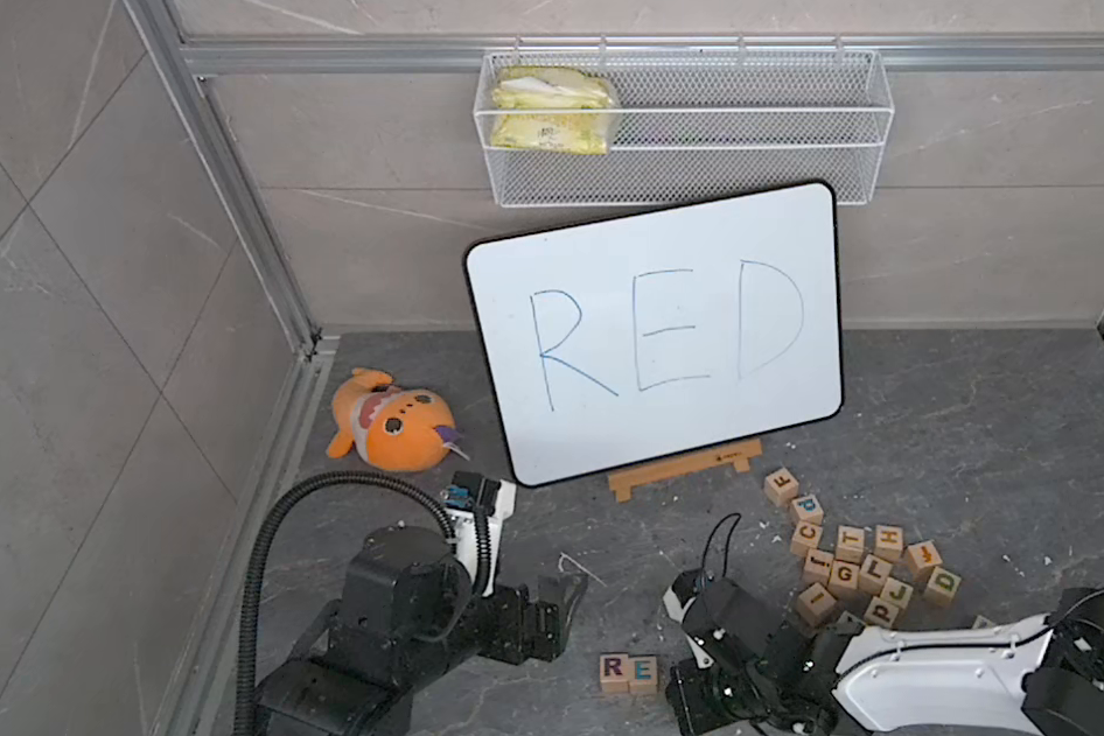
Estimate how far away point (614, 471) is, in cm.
100.9
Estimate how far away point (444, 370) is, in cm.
119.8
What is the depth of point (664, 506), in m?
1.05
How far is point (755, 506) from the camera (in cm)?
104.6
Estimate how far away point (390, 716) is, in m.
0.53
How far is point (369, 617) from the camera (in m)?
0.55
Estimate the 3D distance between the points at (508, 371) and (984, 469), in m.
0.61
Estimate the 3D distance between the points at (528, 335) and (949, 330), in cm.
64.8
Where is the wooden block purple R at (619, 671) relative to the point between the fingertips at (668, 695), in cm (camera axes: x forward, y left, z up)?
-0.3, 5.1, 2.7
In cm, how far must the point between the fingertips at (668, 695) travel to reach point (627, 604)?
11.7
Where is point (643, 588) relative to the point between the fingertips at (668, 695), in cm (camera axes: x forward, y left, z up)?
8.5, 2.8, 9.3
